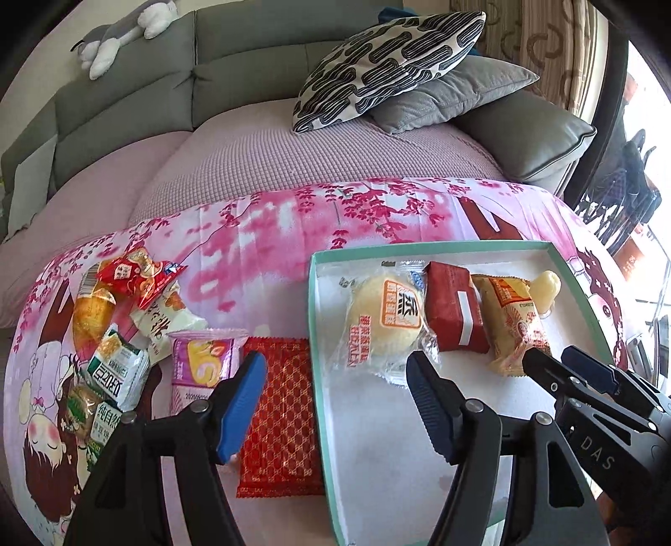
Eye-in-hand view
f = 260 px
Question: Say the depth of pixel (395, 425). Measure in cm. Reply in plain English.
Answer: The depth is 15.9 cm.

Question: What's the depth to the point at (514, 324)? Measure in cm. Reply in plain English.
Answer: The point at (514, 324) sits about 15.8 cm away.

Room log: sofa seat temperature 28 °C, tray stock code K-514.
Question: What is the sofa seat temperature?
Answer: 28 °C

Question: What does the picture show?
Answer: Two black robot grippers reach over a table with a pink printed cloth, packaged snacks and a shallow tray, in front of a sofa.

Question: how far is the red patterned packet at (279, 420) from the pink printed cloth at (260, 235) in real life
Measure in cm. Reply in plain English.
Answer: The distance is about 18.9 cm.

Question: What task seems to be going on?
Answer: The robot seems to be sorting packaged snacks between the table and the tray.

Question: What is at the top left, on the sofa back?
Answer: A grey and white plush toy

